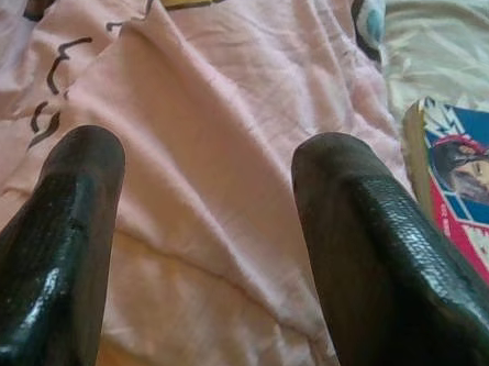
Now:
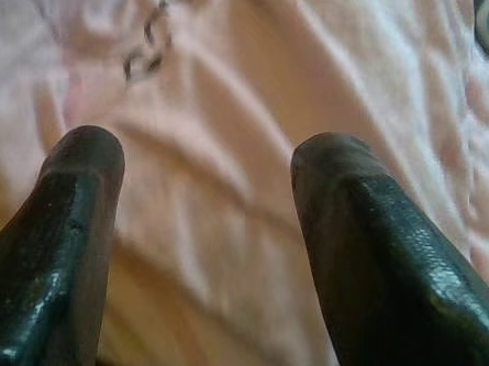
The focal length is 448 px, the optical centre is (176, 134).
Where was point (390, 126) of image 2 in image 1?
[282, 150]
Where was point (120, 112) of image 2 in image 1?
[25, 178]
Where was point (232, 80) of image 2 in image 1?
[129, 129]
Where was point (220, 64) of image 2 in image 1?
[117, 114]
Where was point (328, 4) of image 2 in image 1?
[212, 39]
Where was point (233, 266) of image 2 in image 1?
[152, 310]
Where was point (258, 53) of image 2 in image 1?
[152, 97]
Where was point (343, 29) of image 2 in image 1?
[229, 61]
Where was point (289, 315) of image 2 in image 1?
[210, 346]
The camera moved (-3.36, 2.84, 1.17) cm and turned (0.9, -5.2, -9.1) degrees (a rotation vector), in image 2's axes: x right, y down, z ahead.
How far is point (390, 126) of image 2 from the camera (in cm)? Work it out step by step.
Match in image 1: (282, 150)
Lens distortion: small
Without the rotation = (282, 150) rotated by (-0.9, 5.2, 9.1) degrees = (321, 178)
Disparity in x = 321 − 390 = -69 px
Pixels from centre = 321 − 176 = 145 px
Depth = (focal length × move right − pixels from centre × move ahead) ÷ disparity = (448 × (-3.36) − 145 × 1.17) ÷ (-69) = (-1505.28 − 169.65) ÷ (-69) = -1674.93 ÷ (-69) = 24.3 cm
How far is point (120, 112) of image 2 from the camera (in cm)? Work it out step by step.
Match in image 1: (25, 178)
Lens distortion: small
Without the rotation = (25, 178) rotated by (-0.9, 5.2, 9.1) degrees = (63, 163)
Disparity in x = 63 − 120 = -57 px
Pixels from centre = 63 − 176 = -113 px
Depth = (focal length × move right − pixels from centre × move ahead) ÷ disparity = (448 × (-3.36) − (-113) × 1.17) ÷ (-57) = (-1505.28 − (-132.21)) ÷ (-57) = -1373.07 ÷ (-57) = 24.1 cm
